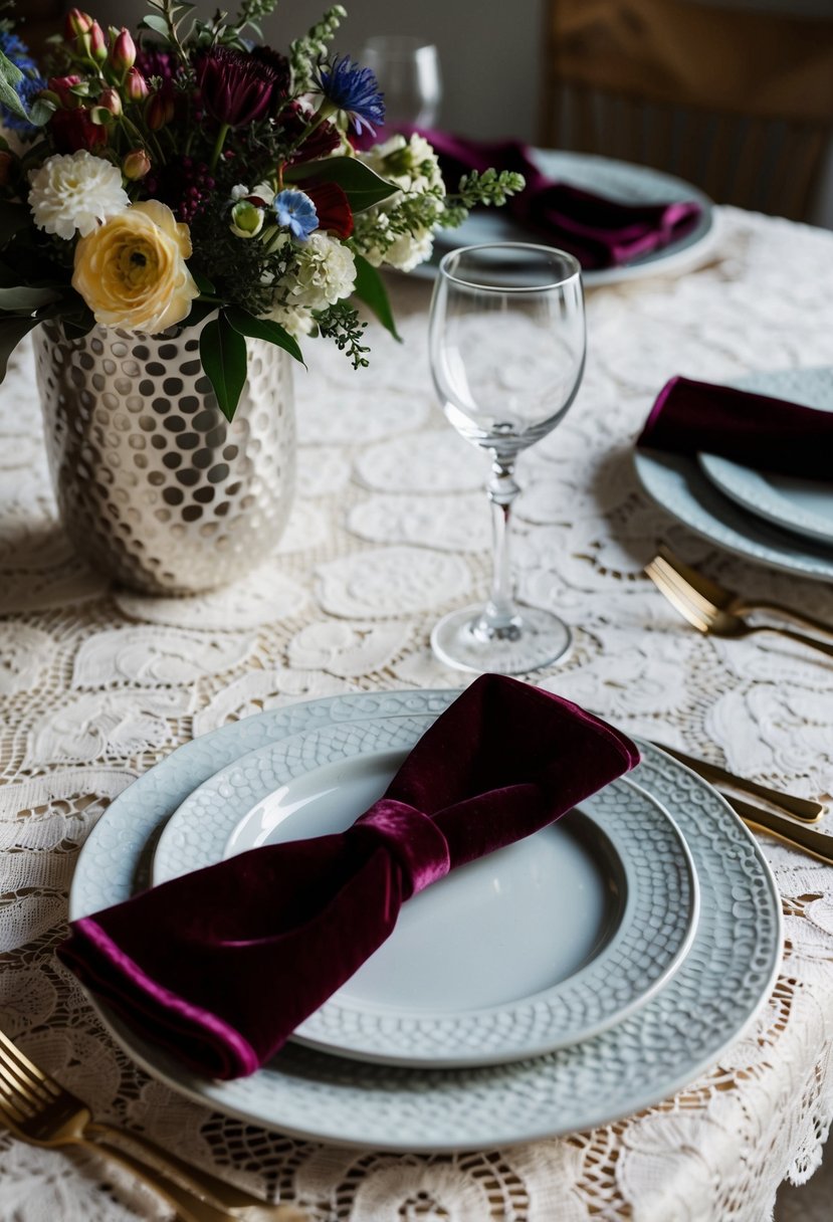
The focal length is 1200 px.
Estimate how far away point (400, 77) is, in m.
1.831
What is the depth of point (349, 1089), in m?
0.463
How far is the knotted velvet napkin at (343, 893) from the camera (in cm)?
51.1
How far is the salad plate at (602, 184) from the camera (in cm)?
138.1
